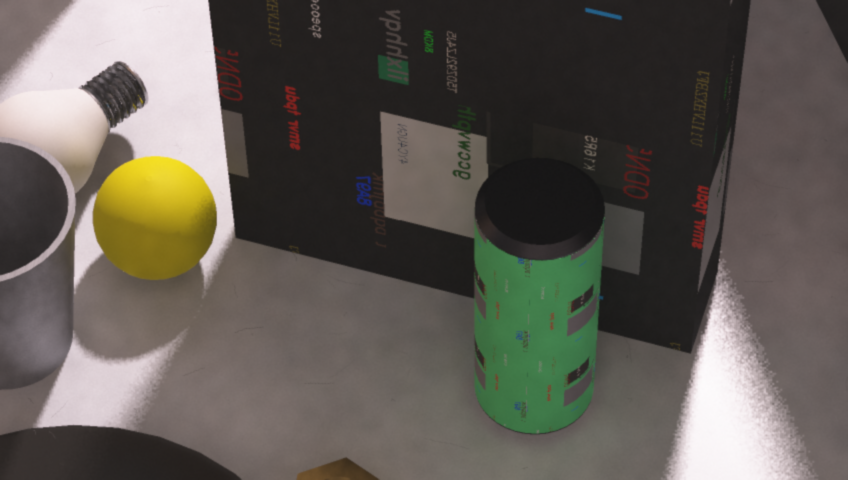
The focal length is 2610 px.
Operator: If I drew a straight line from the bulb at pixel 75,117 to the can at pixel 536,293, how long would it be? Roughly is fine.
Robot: roughly 0.26 metres
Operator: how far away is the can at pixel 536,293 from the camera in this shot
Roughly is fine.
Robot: roughly 1.06 metres
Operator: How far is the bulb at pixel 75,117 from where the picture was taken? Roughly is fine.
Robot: roughly 1.21 metres
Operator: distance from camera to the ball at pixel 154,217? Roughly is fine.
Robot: roughly 1.16 metres
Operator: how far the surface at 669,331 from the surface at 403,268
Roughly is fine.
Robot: roughly 0.13 metres
